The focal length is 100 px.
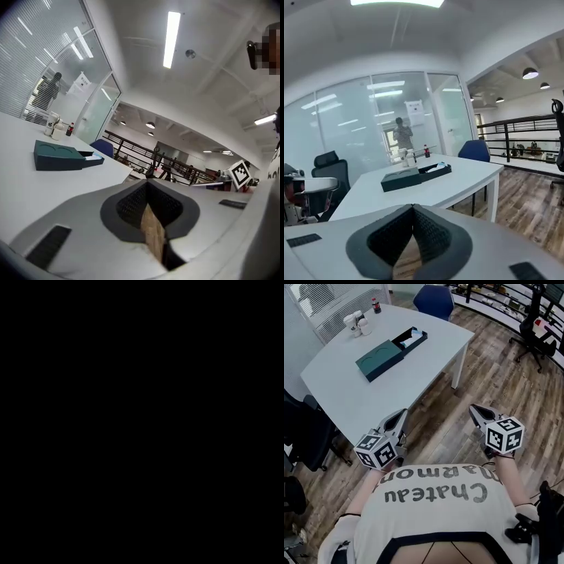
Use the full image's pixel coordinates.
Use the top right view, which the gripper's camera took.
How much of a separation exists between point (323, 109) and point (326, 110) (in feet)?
0.154

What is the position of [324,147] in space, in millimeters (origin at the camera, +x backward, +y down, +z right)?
(-1300, 83, -1686)

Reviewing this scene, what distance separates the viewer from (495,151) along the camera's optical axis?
2.825 m

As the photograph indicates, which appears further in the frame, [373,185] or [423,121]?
[423,121]

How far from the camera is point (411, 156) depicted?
3.267ft

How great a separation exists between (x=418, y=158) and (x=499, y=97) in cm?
405.5

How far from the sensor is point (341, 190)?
963 mm

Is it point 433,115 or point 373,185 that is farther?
point 433,115

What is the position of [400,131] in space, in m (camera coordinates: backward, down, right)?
(-1.816, -0.157, -0.418)

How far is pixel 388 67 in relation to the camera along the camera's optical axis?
1.828m

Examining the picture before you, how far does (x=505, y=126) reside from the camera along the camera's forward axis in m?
1.926

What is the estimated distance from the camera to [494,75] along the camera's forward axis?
2.685 m

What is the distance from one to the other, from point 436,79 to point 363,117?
6.066 feet

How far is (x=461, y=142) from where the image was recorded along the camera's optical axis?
2.375 m

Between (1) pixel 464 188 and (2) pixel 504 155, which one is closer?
(1) pixel 464 188

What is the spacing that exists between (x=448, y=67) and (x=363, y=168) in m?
2.998

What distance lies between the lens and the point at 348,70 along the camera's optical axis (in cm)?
152.3

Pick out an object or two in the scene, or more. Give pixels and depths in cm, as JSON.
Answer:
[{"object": "box", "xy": [414, 175], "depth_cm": 57.3}, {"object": "person", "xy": [405, 137], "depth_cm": 184.0}]
